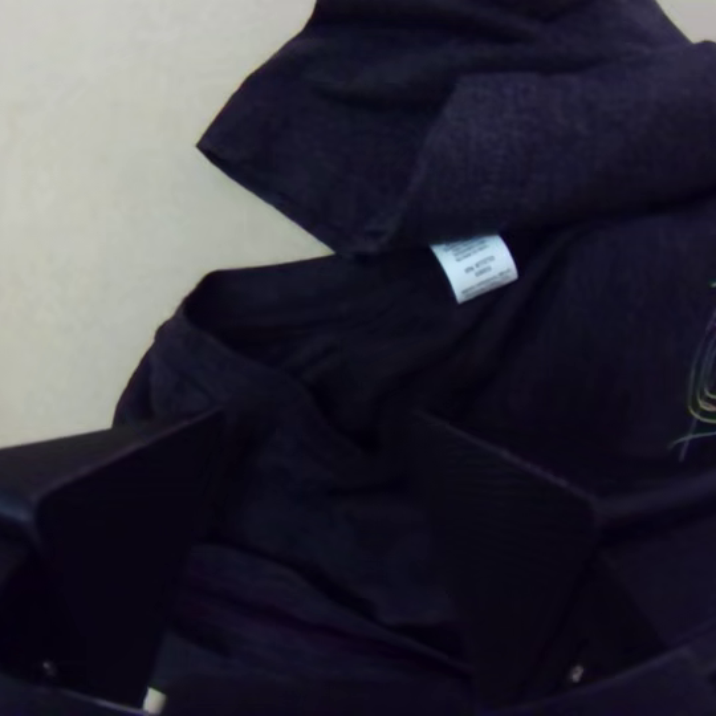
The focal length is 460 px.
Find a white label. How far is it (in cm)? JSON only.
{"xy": [474, 267], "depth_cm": 11.2}
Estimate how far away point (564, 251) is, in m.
0.114
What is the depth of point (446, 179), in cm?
10.4
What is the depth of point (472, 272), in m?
0.113
